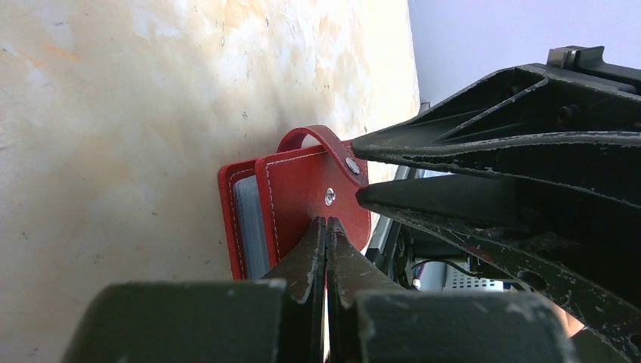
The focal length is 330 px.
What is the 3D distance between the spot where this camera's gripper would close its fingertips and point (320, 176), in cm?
2.2

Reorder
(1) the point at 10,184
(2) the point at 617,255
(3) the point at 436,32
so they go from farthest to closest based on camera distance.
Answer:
(3) the point at 436,32 → (2) the point at 617,255 → (1) the point at 10,184

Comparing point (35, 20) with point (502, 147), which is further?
point (502, 147)

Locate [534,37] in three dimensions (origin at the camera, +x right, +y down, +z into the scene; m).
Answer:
(0.314, -0.216, 0.485)

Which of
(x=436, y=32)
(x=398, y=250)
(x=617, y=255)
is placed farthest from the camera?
(x=436, y=32)

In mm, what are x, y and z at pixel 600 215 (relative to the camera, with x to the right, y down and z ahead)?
(96, 12, 113)

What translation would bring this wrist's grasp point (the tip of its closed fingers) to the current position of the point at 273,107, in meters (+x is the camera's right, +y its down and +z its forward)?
(-0.025, -0.055, 0.008)

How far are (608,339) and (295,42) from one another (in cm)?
18.2

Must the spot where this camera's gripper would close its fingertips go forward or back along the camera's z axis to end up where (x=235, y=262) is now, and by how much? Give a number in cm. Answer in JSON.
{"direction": "back", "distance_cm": 2.3}

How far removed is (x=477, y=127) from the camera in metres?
0.127

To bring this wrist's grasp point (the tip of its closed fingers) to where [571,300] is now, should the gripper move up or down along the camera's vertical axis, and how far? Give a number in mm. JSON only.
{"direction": "down", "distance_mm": 21}

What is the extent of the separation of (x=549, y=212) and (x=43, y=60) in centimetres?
16.7

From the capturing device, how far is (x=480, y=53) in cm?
52.3

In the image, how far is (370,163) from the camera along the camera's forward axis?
0.293 metres

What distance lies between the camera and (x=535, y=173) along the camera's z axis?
103mm

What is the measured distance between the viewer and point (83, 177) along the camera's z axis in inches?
3.20

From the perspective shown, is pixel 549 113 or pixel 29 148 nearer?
pixel 29 148

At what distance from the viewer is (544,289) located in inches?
4.58

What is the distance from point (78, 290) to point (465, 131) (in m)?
0.134

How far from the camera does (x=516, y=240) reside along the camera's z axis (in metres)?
0.118

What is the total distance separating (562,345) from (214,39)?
0.436ft

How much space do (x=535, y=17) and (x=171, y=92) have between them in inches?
21.78

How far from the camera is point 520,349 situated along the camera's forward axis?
0.096 feet

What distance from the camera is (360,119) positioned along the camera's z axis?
0.269 metres

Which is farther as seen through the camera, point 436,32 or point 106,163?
point 436,32

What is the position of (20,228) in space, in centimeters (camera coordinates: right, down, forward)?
(-6.6, 1.0, 7.0)

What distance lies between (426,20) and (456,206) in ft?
1.579
